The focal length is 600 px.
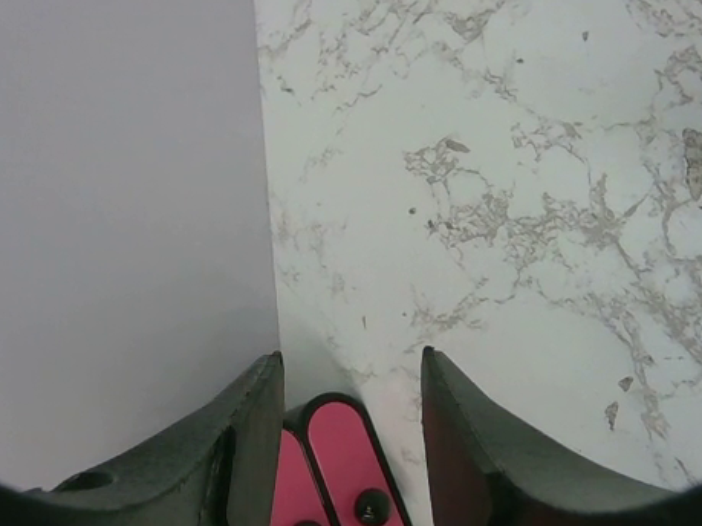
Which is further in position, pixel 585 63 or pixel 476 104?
pixel 476 104

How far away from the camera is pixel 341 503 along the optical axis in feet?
1.540

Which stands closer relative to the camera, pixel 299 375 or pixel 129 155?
pixel 129 155

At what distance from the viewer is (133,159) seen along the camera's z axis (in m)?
0.510

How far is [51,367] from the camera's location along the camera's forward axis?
0.531 metres

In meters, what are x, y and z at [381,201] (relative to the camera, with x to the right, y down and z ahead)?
(0.021, -0.043, 0.418)

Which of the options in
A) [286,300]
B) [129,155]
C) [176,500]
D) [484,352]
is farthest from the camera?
[286,300]

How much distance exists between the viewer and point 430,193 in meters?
0.369

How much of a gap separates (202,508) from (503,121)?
27.2 cm

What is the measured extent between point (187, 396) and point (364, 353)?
0.764 feet

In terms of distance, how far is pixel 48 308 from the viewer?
1.677 feet

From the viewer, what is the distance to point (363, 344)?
1.608 ft

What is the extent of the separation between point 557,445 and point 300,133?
43.9cm

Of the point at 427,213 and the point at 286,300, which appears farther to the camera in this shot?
the point at 286,300

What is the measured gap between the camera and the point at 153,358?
0.584 metres

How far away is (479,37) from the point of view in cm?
30.5

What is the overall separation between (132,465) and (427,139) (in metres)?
0.309

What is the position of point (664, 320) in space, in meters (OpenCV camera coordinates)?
(0.133, 0.024, 0.251)

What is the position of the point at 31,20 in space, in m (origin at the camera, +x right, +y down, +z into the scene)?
(-0.231, -0.175, 0.438)

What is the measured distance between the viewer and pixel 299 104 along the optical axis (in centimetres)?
48.9

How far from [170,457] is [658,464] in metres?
0.259

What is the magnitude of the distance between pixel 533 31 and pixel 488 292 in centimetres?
14.1

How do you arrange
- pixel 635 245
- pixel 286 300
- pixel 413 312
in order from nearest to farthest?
pixel 635 245
pixel 413 312
pixel 286 300
